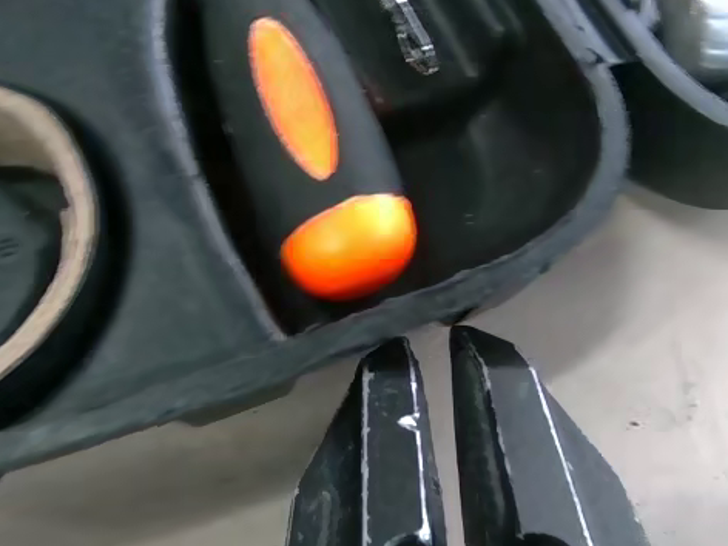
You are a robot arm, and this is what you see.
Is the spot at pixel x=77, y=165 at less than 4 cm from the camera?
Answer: No
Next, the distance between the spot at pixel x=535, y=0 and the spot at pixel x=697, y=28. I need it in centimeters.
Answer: About 3.1 cm.
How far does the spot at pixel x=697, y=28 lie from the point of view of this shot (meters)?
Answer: 0.108 m or so.
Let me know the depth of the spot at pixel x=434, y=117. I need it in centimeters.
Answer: It's 10.9 cm away.
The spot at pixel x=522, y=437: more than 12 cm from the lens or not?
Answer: No
